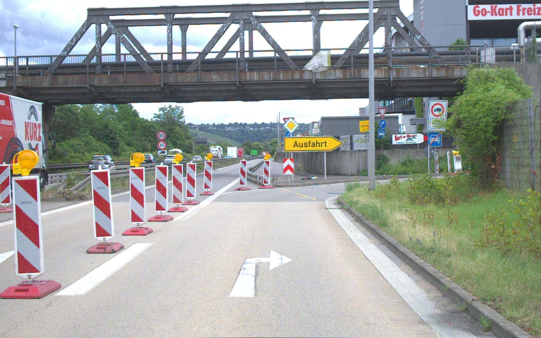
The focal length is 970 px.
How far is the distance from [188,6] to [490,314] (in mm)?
59308

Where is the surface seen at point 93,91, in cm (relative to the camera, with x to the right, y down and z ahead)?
(-1257, -526, 6923)

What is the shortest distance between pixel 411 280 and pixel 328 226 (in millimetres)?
8387

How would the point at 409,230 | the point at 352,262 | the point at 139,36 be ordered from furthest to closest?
the point at 139,36 → the point at 409,230 → the point at 352,262

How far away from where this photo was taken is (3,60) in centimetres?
6766

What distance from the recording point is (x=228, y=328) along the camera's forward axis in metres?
8.55

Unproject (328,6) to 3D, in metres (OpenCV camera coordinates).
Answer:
(4.06, -10.72, 65.28)

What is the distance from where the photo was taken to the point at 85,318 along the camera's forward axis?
29.6ft

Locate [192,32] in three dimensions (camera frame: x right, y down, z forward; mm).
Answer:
(-5647, -9819, 71790)

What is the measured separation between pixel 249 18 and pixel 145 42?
398 inches

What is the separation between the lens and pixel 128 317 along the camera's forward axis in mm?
9049

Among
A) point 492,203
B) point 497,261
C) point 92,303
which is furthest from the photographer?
point 492,203

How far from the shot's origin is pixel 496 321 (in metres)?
8.40

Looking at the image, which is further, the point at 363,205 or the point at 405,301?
the point at 363,205

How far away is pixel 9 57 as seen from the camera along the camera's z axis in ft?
213

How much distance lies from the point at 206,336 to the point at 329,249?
7.75 meters

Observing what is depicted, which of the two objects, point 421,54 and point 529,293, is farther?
point 421,54

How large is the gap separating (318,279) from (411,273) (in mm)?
1369

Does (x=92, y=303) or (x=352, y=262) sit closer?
(x=92, y=303)

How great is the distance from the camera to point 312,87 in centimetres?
6555

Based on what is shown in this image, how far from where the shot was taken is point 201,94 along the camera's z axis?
66.2m

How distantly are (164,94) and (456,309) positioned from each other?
57.9 meters

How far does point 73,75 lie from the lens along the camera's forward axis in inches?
2541
